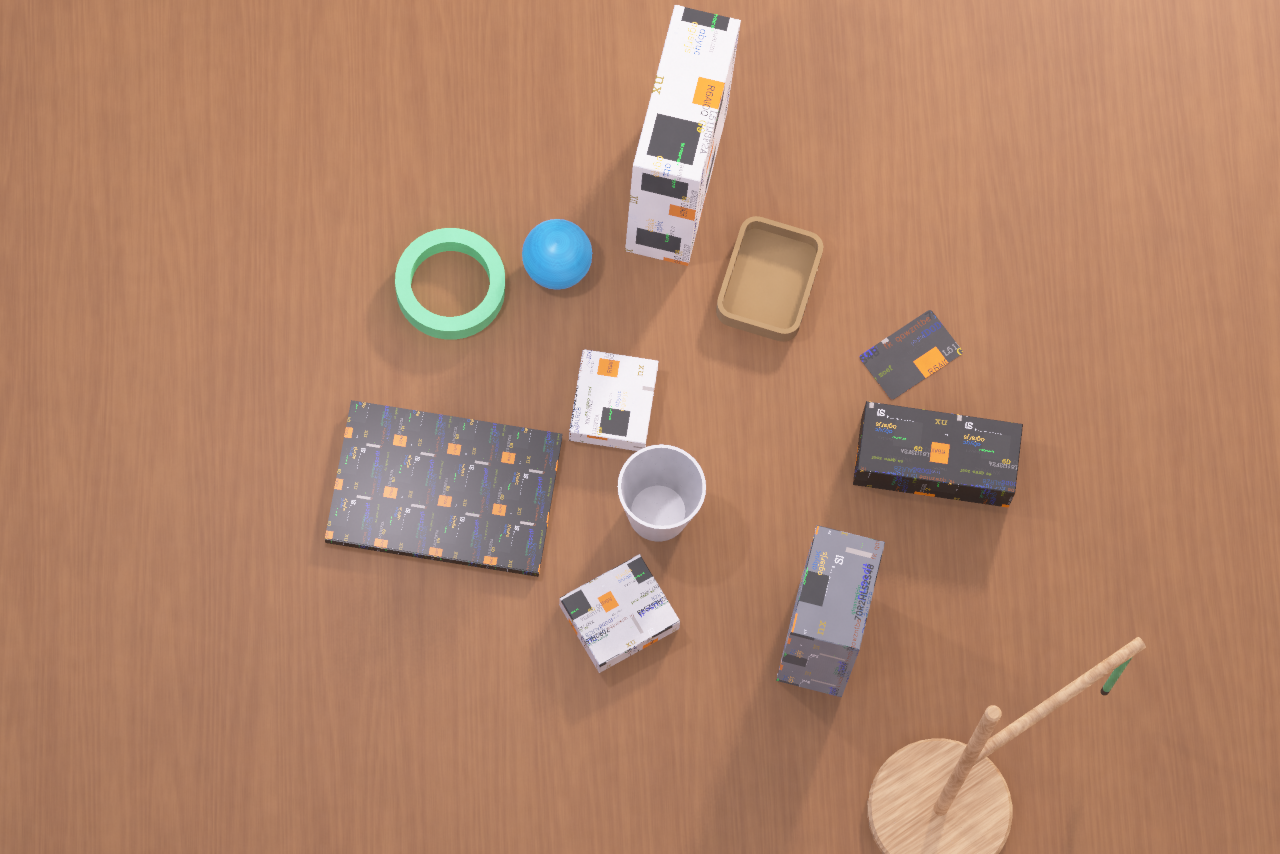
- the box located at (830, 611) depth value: 315cm
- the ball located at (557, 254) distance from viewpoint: 336cm
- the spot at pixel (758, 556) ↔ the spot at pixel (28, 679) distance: 68cm
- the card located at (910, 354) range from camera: 341cm
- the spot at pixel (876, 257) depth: 344cm
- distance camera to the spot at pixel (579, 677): 330cm
